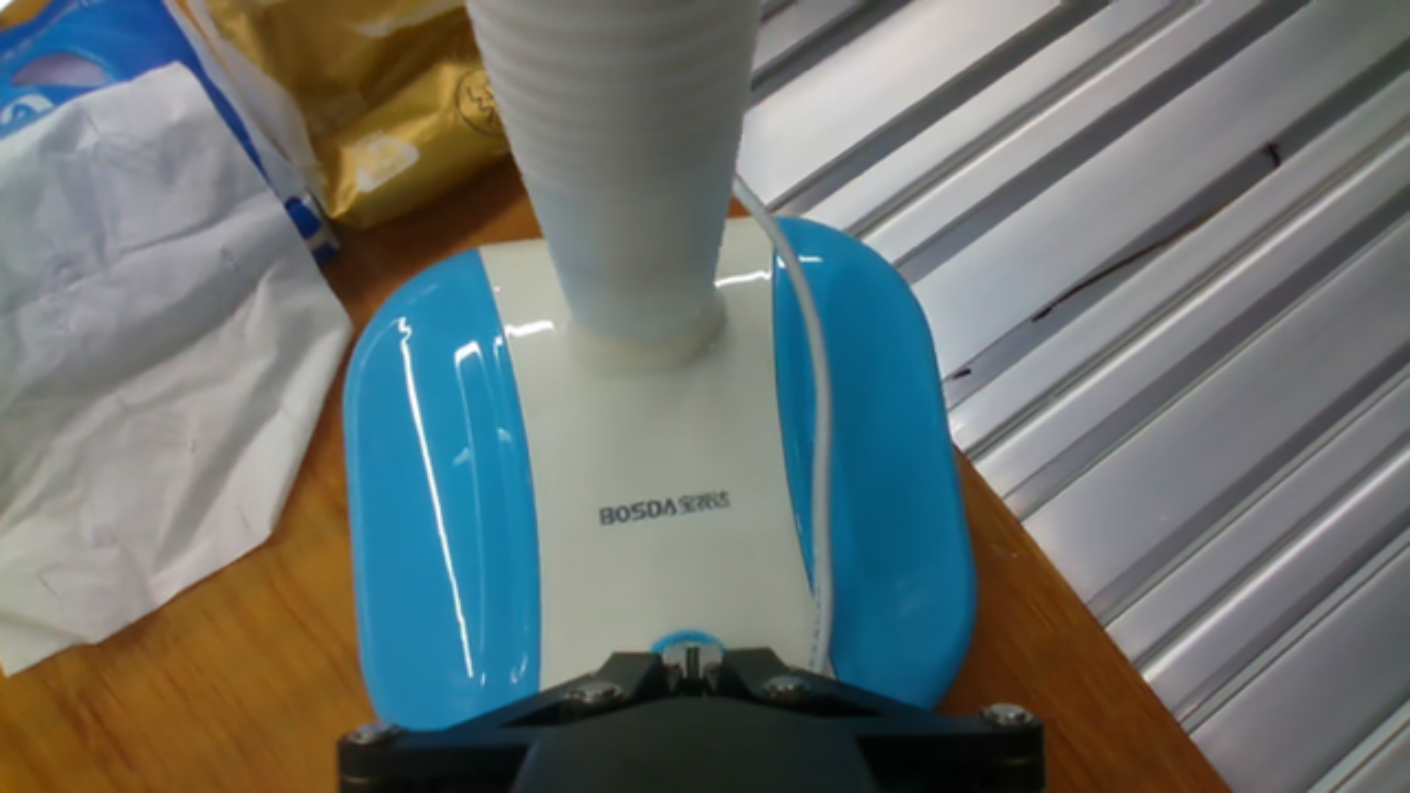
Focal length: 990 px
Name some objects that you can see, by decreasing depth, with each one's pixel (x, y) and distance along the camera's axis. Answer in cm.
- gold plastic package: [393, 102], 29.3 cm
- white paper bag: [172, 346], 27.9 cm
- blue and white lamp: [589, 441], 26.7 cm
- blue plastic package: [69, 49], 26.1 cm

